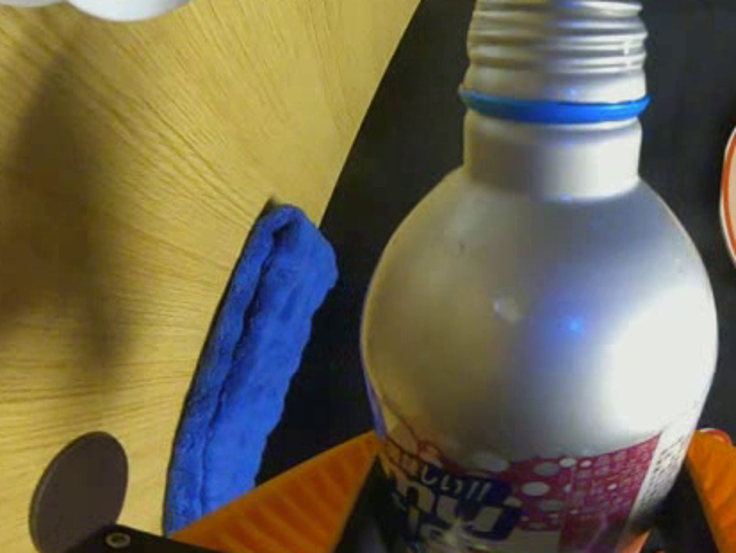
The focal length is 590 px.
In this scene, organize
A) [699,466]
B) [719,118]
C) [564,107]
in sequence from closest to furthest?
[564,107] → [699,466] → [719,118]

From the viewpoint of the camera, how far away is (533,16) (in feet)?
0.213

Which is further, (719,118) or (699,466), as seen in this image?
(719,118)

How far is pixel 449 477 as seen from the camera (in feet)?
0.287

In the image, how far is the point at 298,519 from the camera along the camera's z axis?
0.345ft

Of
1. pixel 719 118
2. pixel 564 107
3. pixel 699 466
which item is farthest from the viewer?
pixel 719 118

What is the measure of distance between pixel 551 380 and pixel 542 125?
1.52 inches

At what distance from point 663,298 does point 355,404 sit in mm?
453

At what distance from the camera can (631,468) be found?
80mm

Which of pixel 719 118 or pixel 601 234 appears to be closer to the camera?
pixel 601 234

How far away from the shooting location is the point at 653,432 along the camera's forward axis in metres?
0.076

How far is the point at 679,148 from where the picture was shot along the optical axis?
0.447m

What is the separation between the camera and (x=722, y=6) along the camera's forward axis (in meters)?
0.431

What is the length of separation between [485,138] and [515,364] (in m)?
0.035

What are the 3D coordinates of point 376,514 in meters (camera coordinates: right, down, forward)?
(-0.001, 0.059, 0.116)

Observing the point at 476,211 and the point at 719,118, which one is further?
the point at 719,118

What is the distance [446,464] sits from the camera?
0.086m

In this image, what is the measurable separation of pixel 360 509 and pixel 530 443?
0.050 metres

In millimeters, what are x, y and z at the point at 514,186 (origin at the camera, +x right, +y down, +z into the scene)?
(20, -14, 76)

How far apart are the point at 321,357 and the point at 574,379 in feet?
1.508

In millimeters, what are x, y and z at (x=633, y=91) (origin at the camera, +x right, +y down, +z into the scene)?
(36, -28, 67)

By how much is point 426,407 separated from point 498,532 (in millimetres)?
35

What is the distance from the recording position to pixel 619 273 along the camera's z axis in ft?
0.236
